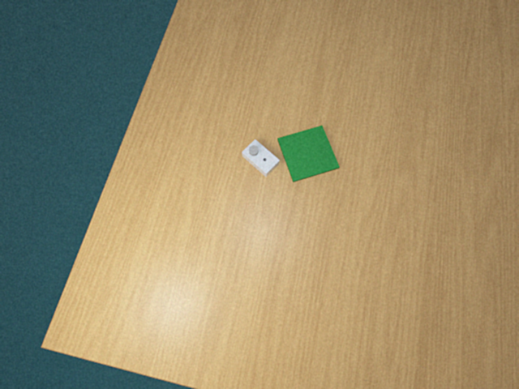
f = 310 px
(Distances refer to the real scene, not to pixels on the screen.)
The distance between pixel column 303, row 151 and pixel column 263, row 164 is 91 mm.
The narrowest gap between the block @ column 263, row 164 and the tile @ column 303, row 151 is 14 mm.
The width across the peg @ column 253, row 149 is 20 mm.
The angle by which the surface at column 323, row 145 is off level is 0°.
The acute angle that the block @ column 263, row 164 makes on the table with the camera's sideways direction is 43°.
